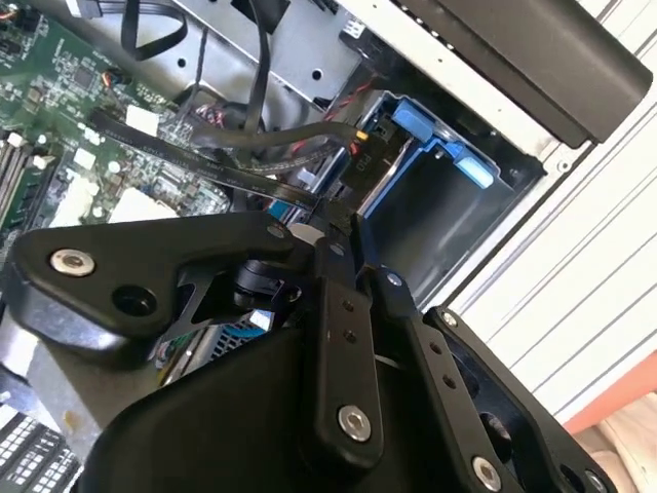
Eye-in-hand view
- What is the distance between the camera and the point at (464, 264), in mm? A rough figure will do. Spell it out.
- One hundred seventy millimetres.
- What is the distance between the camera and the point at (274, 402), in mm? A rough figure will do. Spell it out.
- Seventy-one millimetres.
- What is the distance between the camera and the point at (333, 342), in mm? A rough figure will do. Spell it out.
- Eighty millimetres.
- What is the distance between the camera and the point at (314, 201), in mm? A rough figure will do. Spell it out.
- One hundred fifty-four millimetres.
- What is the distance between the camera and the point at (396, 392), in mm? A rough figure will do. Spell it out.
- Eighty-four millimetres.
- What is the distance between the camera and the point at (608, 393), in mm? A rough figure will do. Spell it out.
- Four hundred eighty-four millimetres.
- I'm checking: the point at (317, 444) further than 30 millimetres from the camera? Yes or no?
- Yes.
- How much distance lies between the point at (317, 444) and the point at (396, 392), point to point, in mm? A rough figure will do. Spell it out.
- Twenty-eight millimetres.
